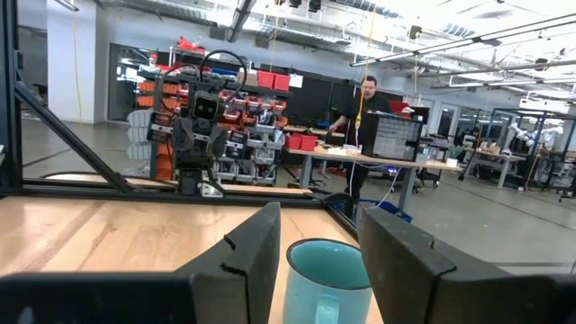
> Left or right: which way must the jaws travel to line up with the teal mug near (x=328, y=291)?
With the gripper as reference, the teal mug near (x=328, y=291) sits to the right.
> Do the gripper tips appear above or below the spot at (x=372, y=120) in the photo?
In the photo, the gripper tips are below the spot at (x=372, y=120).
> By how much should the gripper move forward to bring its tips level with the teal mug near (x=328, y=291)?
The fingertips would draw level with the teal mug near (x=328, y=291) after a forward move of 13.2cm.
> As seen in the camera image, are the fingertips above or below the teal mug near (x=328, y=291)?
The fingertips appear above the teal mug near (x=328, y=291) in the camera image.
